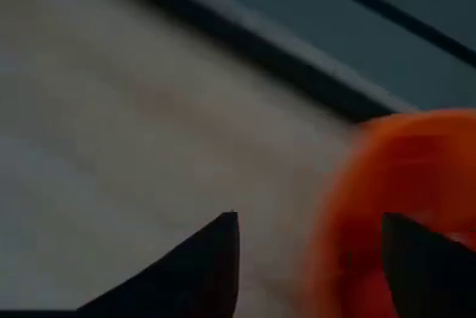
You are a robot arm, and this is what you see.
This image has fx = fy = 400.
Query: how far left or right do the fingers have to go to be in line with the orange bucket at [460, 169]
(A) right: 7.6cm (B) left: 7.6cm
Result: (A)
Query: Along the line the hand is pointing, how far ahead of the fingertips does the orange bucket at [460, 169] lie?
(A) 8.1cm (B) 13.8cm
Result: (A)
